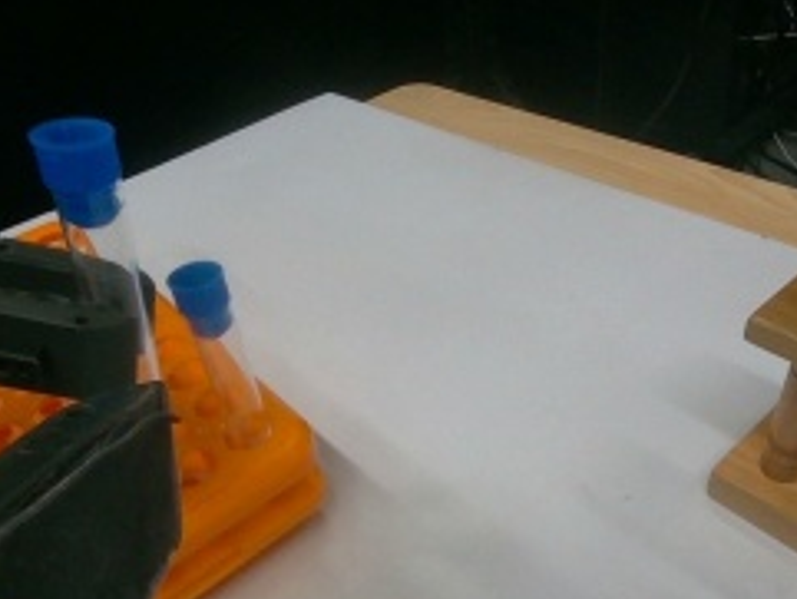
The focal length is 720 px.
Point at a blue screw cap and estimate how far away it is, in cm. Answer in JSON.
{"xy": [196, 279], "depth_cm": 20.9}
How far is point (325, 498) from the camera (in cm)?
28.8
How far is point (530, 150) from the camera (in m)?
0.548
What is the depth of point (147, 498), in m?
0.077
